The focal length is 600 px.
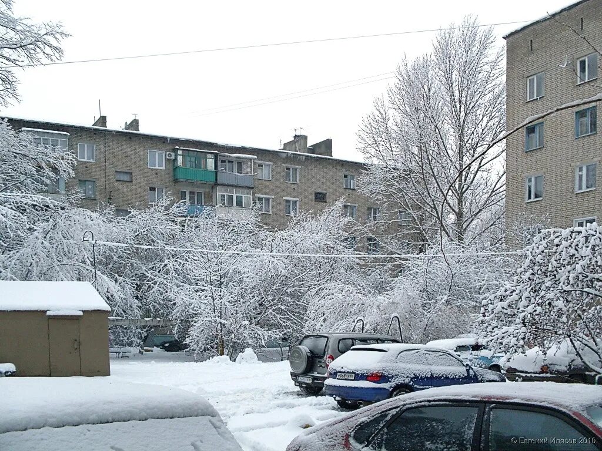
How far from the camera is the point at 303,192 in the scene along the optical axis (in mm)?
47625

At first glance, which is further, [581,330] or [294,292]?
[294,292]

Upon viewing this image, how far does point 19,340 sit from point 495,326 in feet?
39.4

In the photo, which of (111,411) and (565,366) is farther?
(565,366)

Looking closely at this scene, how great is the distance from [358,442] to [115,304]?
26.4 meters

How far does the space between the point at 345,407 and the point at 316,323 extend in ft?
47.0

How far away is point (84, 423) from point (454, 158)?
3074 centimetres

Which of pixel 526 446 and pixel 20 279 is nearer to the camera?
pixel 526 446

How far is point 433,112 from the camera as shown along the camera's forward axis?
31984 millimetres

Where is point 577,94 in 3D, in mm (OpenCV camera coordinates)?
(12027, -5699, 26266)

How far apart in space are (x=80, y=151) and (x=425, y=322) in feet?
86.5

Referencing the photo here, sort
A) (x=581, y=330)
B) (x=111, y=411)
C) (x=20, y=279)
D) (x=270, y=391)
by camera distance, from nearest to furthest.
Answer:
1. (x=111, y=411)
2. (x=581, y=330)
3. (x=270, y=391)
4. (x=20, y=279)

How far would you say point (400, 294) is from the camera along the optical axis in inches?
971

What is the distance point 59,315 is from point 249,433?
871 centimetres

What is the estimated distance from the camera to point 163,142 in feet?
139

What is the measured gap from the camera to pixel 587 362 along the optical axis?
12.1 meters

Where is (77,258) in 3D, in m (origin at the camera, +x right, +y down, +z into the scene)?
(-10.23, 1.52, 27.64)

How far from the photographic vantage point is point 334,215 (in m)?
34.5

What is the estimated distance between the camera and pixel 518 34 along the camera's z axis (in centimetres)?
2933

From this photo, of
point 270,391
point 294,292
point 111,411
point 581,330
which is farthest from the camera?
point 294,292

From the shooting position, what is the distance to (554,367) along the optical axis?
13.2 meters

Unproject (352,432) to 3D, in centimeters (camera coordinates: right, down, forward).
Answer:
(41, 163, 475)

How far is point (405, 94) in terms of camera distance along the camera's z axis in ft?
108
